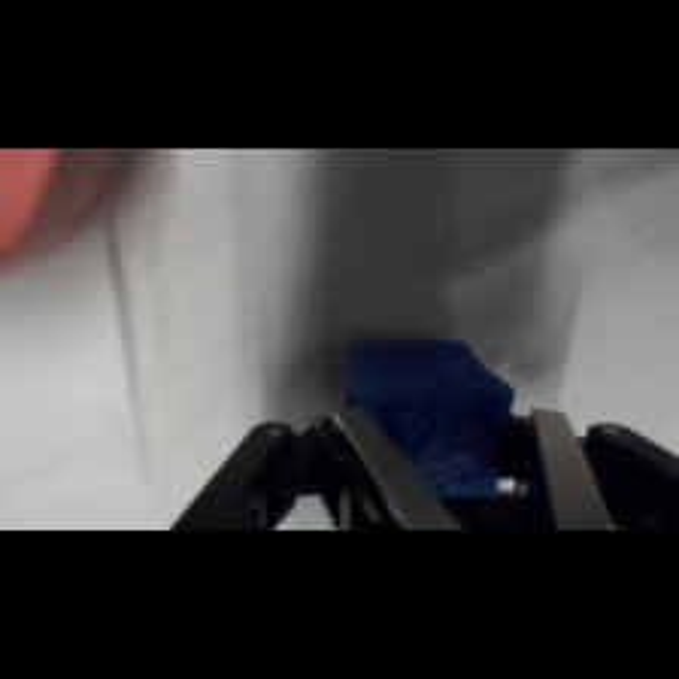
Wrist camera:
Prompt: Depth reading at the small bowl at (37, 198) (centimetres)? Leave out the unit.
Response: 15.1

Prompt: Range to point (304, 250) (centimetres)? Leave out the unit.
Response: 16.5

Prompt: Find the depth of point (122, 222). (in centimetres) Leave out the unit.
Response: 16.2

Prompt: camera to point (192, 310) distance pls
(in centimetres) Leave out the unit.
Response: 17.4

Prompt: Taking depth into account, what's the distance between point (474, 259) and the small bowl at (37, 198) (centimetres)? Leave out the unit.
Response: 18.7

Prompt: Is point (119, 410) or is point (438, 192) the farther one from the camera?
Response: point (119, 410)

